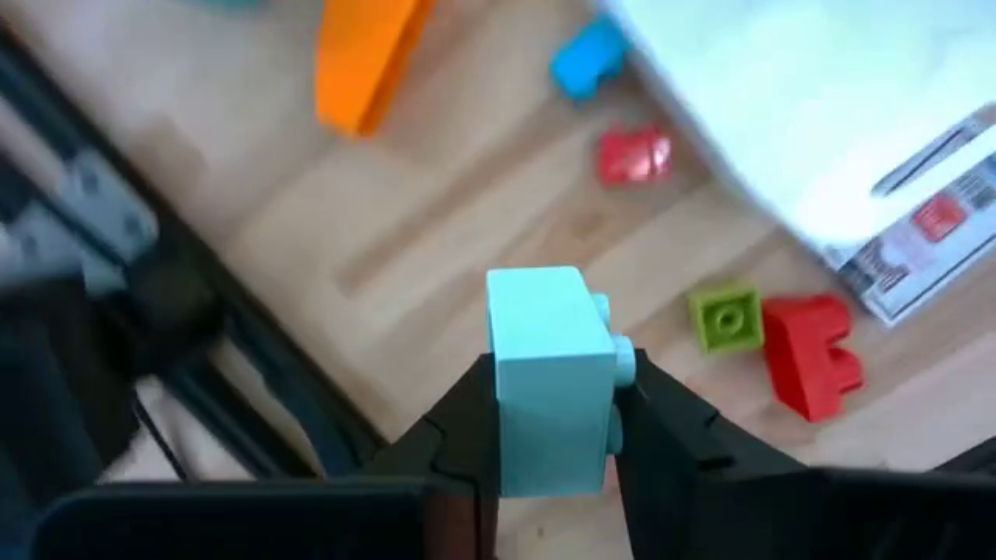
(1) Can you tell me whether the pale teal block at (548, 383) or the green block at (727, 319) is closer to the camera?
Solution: The pale teal block is nearer.
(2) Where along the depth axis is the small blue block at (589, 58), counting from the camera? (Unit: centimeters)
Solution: 23.1 cm, roughly.
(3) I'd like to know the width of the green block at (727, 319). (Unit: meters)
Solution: My estimate is 0.035 m.
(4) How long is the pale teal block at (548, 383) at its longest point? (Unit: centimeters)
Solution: around 4.6 cm
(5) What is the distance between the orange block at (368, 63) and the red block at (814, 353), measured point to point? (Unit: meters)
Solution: I get 0.268 m.
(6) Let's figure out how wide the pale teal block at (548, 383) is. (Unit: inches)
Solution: 1.0 in wide.
